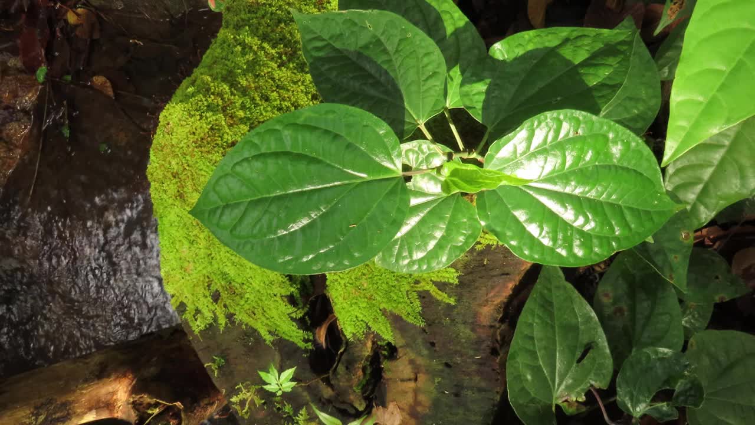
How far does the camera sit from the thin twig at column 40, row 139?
Approximately 356 mm
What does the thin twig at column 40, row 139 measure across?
Approximately 2 mm
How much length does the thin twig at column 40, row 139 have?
Approximately 80 mm
